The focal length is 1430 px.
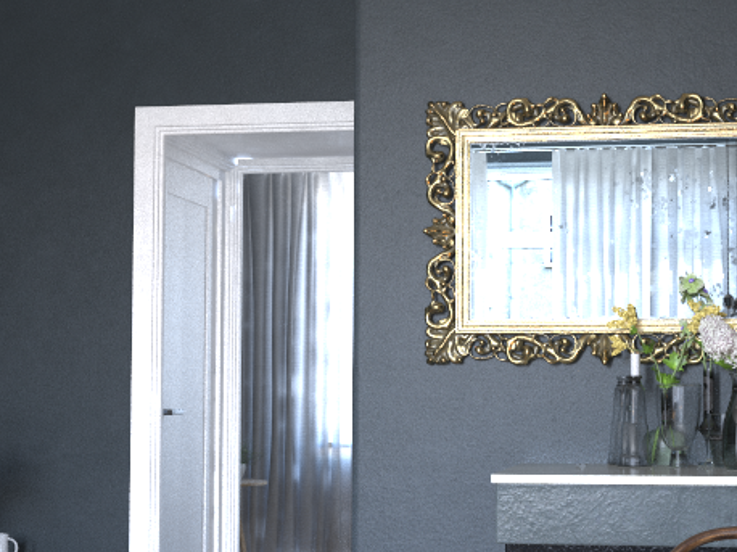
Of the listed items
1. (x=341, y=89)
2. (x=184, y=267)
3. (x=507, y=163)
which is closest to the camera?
(x=507, y=163)

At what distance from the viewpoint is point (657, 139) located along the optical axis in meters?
4.06

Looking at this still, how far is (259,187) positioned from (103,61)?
462cm

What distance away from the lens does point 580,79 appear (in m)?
4.14

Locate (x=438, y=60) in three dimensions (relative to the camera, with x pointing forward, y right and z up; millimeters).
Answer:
(4244, 209, 637)

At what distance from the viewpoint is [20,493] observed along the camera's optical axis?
5660mm

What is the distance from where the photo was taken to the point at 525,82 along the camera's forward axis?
4179 millimetres

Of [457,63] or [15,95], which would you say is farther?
[15,95]

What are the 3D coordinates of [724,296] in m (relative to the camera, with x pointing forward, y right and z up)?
(3.98, 1.01, -0.06)

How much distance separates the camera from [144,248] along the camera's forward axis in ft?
18.3

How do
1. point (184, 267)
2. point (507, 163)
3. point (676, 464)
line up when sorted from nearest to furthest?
point (676, 464)
point (507, 163)
point (184, 267)

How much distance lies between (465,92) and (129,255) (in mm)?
1918

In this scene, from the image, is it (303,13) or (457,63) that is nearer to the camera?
(457,63)

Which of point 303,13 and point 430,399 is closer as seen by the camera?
point 430,399

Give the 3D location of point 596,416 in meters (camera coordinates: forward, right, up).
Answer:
(4.05, 0.65, -0.40)

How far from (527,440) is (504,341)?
0.96 ft

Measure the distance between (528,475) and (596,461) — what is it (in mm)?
626

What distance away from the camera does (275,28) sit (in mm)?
5577

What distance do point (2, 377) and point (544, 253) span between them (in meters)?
2.56

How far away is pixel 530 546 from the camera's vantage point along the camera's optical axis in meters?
3.48

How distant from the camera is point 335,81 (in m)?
5.51

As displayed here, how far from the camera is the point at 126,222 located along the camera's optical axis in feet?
18.5

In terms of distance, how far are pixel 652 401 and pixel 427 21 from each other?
130 cm
